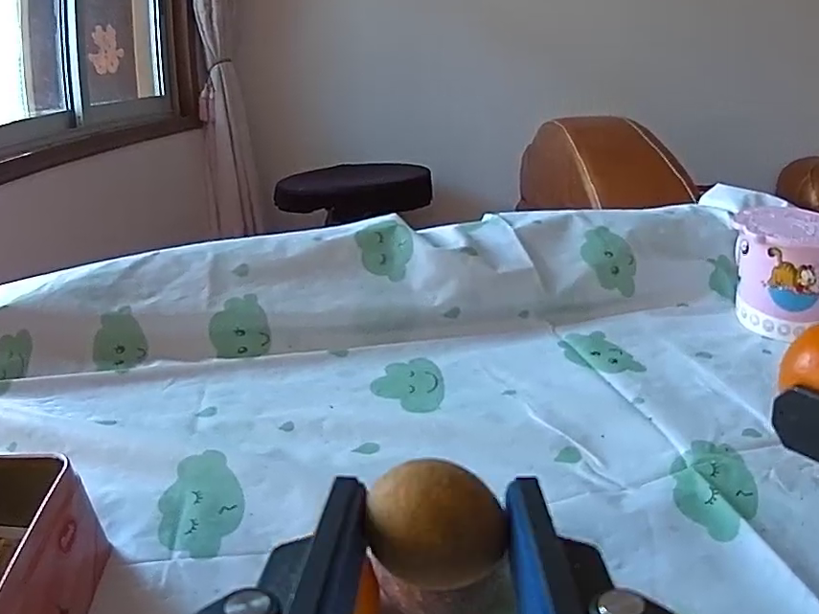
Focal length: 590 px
Do you know how wide the small brown fruit at pixel (438, 532) is?

2.5 cm.

need distance the patterned cup at pixel (794, 256) to the small brown fruit at pixel (438, 532)

36.8 cm.

How far is the patterned cup from where the picture was taken?

35.3 cm.

